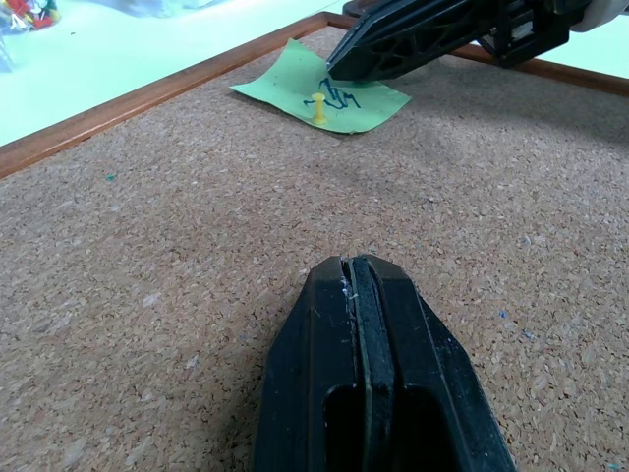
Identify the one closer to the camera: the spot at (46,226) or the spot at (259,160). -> The spot at (46,226)
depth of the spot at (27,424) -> ~8.4 cm
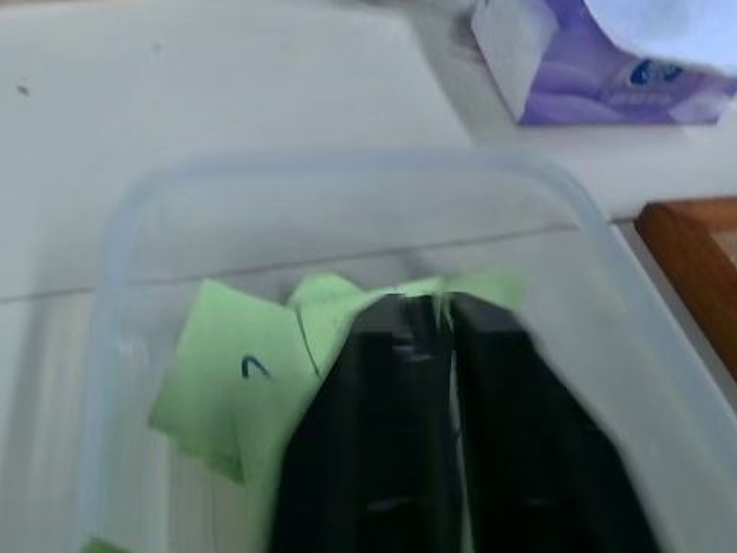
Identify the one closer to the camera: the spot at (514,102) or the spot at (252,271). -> The spot at (252,271)
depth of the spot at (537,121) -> ~31.0 cm
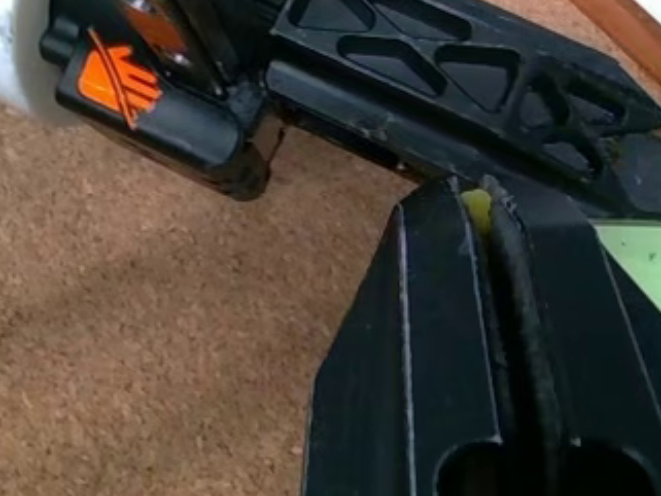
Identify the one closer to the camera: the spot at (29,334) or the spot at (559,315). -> The spot at (559,315)
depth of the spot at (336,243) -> ~19.9 cm
